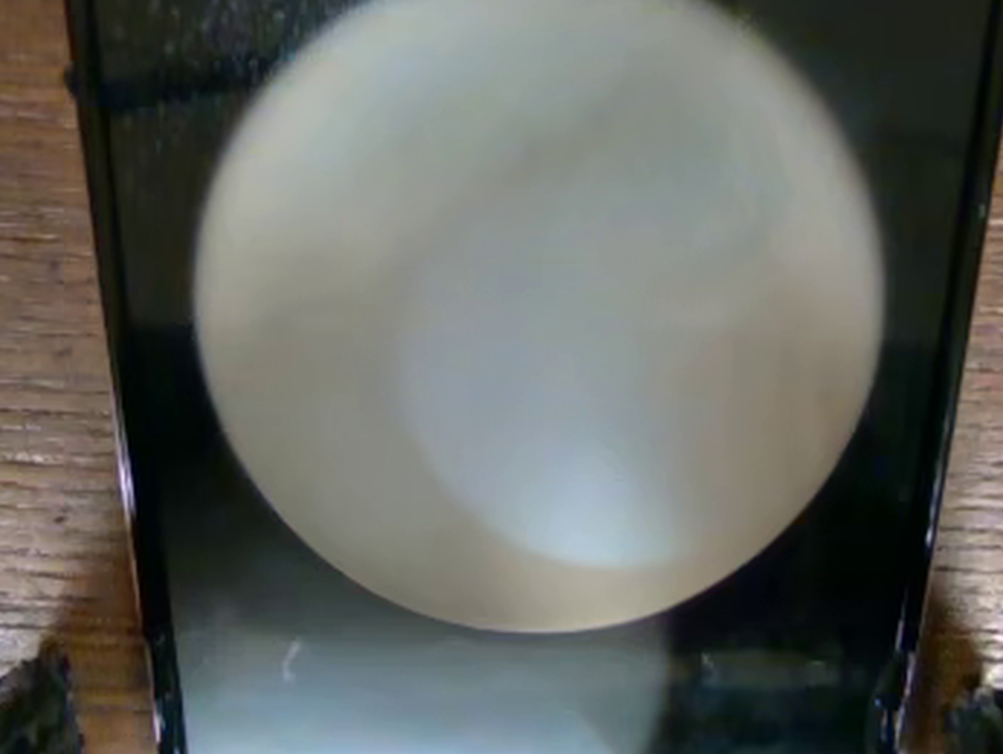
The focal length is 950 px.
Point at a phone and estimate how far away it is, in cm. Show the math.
Location: (659, 746)
Edges: (117, 395), (955, 395)
Apparent size = 955 − 117 = 838 px
Actual size ≈ 7.7 cm
Distance from the camera = focal length × actual size ÷ apparent size = 950 × 7.7 ÷ 838 = 8.7 cm
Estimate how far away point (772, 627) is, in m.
0.093
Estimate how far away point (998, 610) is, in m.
0.094
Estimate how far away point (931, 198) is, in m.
0.081
